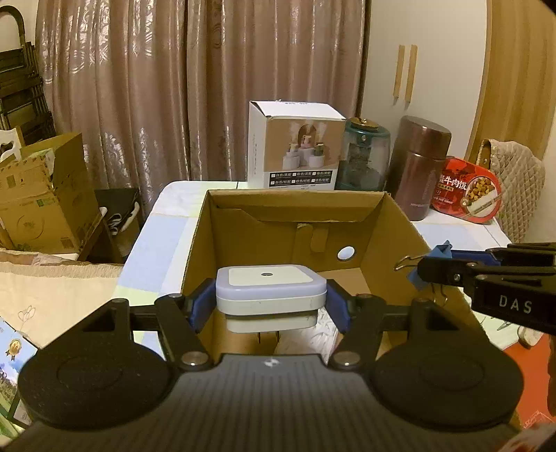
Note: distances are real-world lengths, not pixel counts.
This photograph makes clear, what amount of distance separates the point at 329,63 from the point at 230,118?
1.934 ft

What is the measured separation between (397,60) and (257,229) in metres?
0.935

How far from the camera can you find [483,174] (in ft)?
1.443

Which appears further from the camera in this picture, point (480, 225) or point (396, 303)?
point (480, 225)

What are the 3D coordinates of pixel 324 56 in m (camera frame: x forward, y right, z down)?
(1.089, 0.262, -0.819)

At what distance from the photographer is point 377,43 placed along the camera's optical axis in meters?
0.920

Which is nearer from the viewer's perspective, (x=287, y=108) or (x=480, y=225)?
(x=287, y=108)

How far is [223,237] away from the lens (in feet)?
1.016

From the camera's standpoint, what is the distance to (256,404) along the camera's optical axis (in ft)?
0.147

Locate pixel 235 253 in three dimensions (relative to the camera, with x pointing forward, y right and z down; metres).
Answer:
(0.327, -0.046, 0.042)

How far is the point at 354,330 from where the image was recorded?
0.074 m

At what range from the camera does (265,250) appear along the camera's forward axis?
32.6 centimetres

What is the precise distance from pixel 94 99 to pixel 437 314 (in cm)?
160.7

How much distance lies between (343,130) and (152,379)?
1.351ft

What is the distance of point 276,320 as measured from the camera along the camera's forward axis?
131mm

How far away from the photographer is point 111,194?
1299 millimetres

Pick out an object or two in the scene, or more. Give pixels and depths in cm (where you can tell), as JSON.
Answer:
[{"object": "white product carton", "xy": [295, 145], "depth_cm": 38.3}, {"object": "red food tin", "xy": [468, 194], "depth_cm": 46.7}, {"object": "dark green glass jar", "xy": [364, 156]}, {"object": "white square plug-in night light", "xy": [270, 289], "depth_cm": 12.7}, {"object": "brown thermos", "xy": [418, 167], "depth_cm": 42.4}, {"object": "open cardboard box", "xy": [295, 208], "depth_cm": 29.1}]

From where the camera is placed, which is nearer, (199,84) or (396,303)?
(396,303)
